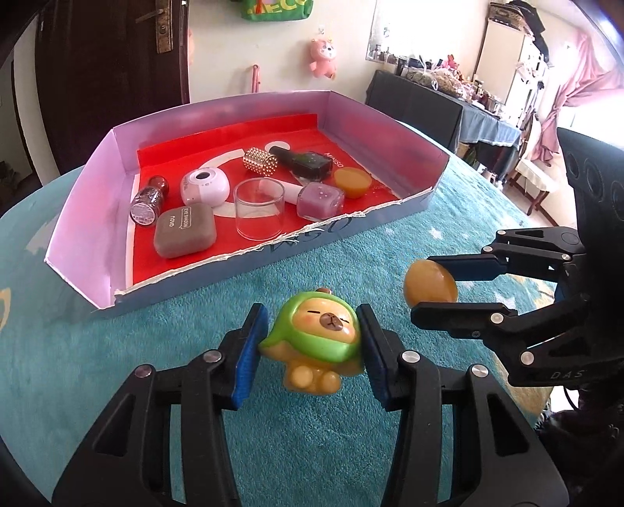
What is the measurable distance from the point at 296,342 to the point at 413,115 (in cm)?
134.4

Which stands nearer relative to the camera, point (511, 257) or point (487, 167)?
point (511, 257)

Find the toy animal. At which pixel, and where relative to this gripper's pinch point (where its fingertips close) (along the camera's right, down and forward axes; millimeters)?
[318, 335], offset (3, -2, -44)

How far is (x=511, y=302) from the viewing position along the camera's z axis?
0.526 feet

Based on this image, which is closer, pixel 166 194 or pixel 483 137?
pixel 166 194

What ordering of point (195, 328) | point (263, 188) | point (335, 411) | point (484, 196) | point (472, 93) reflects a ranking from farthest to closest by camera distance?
point (472, 93), point (484, 196), point (263, 188), point (195, 328), point (335, 411)

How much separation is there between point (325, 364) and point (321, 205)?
0.419 ft

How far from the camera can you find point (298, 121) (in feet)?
0.987

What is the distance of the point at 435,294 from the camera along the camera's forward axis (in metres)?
0.121

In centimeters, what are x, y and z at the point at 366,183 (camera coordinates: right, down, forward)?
(5.3, -6.1, 21.5)

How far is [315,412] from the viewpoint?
10.6 centimetres

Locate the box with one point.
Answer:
[98, 164]

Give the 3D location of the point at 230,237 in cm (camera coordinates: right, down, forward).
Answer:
(-6.0, -0.8, 17.6)

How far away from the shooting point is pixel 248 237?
0.176 m

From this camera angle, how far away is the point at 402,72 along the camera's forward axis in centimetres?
109.3

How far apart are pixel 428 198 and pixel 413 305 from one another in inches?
4.81

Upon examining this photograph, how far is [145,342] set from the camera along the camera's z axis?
0.379 feet

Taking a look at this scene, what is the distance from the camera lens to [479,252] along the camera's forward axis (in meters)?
0.198

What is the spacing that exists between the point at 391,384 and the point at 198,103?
0.313m
